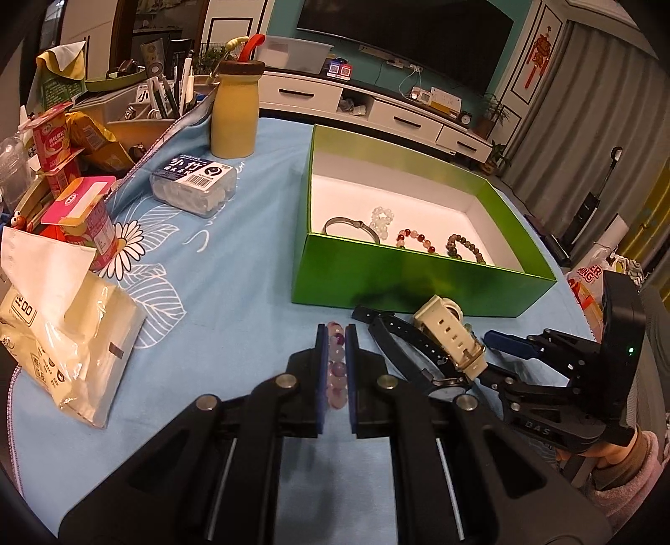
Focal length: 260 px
**Estimate how far from the lens the surface at (522, 115) is.**
roughly 178.4 centimetres

**From the camera, how far is the surface at (235, 107)?**
roughly 26.8 centimetres

**Straight-line distance, the blue flowered desk located at (235, 294) to the surface at (442, 89)?**
roughly 236.2 centimetres

